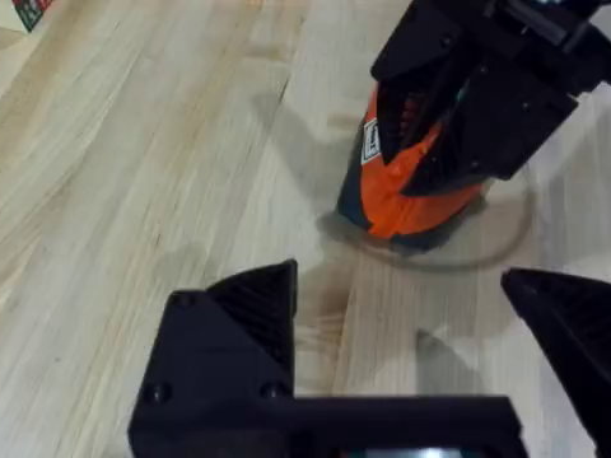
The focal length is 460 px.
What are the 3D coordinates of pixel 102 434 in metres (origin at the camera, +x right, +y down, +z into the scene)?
(-0.124, 0.126, 0.281)

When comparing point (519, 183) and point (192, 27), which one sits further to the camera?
point (192, 27)

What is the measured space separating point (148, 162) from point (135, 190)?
1.07 inches

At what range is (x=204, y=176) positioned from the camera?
1.212ft

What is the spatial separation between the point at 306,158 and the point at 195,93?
117mm

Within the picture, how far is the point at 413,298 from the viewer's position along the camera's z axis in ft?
1.10

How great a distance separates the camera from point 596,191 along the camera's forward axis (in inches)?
15.33

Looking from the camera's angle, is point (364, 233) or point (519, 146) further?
point (364, 233)

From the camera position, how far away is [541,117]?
220mm

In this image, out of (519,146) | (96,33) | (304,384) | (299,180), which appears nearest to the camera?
(519,146)

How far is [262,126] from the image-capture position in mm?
396

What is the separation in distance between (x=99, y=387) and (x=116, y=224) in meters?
0.12

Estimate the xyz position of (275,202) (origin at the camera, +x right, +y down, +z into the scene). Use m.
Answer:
(-0.023, -0.020, 0.363)

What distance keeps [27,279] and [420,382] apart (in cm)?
27.9

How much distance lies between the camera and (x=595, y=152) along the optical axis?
1.341 feet

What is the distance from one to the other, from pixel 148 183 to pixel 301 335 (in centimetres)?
16.8

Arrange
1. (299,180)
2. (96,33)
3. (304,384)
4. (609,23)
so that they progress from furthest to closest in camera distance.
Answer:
(609,23) → (96,33) → (299,180) → (304,384)

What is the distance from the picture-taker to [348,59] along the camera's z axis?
17.27 inches

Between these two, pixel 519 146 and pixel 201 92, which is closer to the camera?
pixel 519 146

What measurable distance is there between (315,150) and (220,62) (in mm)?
127

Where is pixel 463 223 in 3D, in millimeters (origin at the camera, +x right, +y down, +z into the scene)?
(125, -4, 366)

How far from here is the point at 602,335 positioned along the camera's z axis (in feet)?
0.55

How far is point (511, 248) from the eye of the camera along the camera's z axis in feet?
1.18
